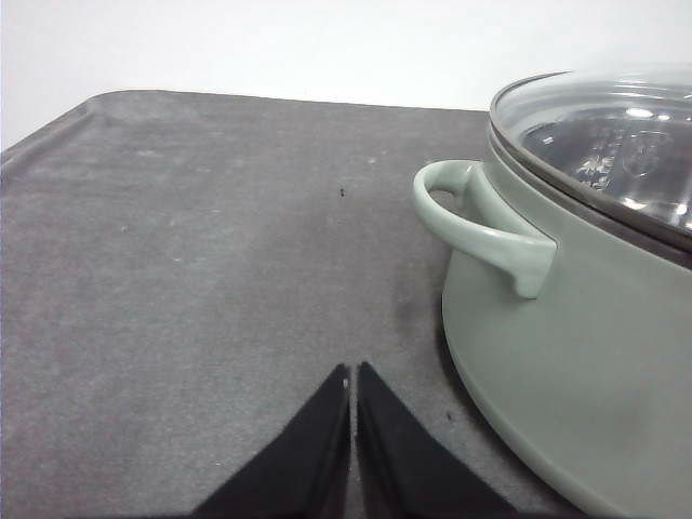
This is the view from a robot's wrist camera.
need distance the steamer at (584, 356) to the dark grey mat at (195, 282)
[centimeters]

26.6

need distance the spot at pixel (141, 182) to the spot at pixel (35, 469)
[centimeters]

30.8

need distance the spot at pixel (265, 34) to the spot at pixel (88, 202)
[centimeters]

35.8

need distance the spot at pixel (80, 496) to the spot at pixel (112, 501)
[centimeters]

1.5

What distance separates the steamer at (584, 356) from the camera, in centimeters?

17.3

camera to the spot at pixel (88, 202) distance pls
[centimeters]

43.8

